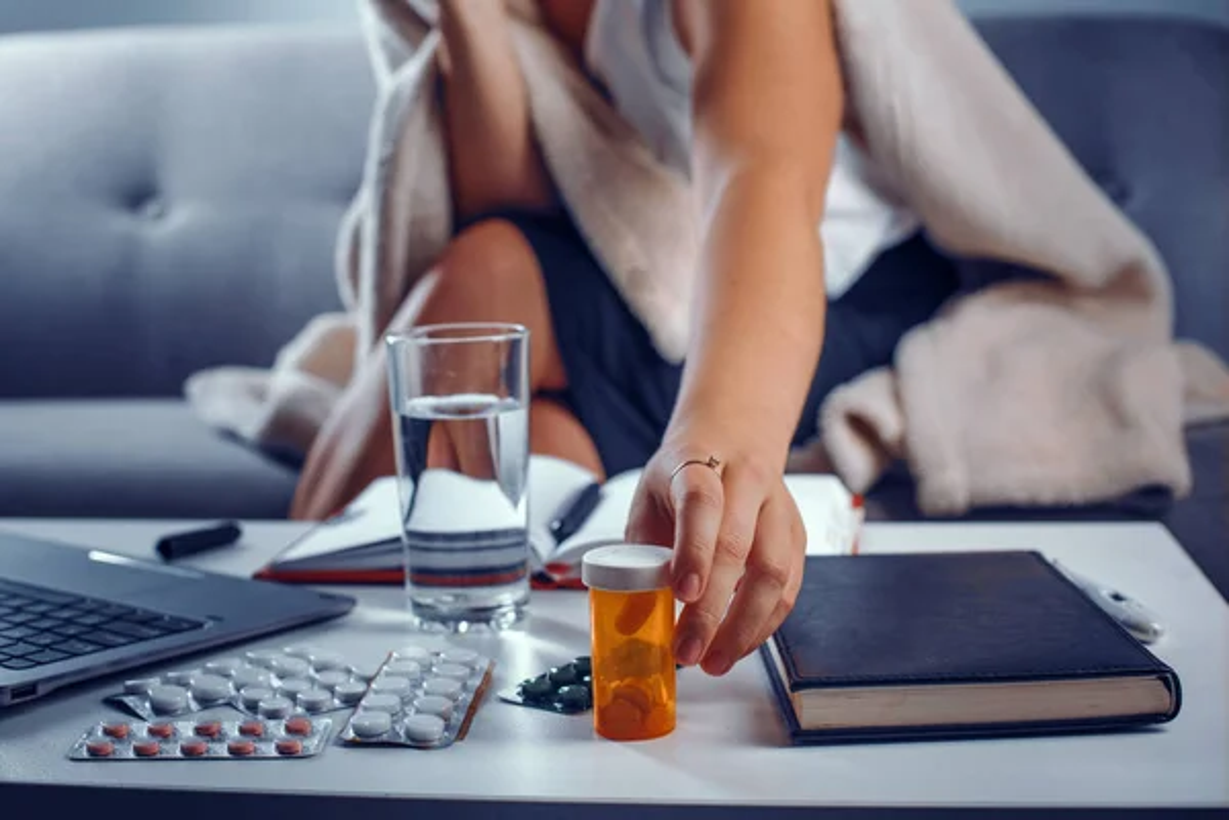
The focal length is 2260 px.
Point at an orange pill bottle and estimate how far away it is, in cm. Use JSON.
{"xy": [631, 640], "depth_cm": 85.8}
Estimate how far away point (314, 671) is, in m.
0.93
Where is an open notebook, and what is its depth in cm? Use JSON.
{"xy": [547, 501], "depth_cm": 117.6}
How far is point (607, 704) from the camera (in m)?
0.86
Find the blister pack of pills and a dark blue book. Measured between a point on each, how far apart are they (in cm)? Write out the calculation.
Blister pack of pills: pixel (203, 741), depth: about 85.6 cm
Dark blue book: pixel (955, 650), depth: about 87.1 cm
Offset across the image: about 28.9 cm
Depth offset = 87.1 - 85.6 = 1.5 cm
Straight-line distance = sqrt(offset across the image^2 + depth offset^2) = sqrt(28.9^2 + 1.5^2) = 28.9 cm
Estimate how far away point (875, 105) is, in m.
1.48
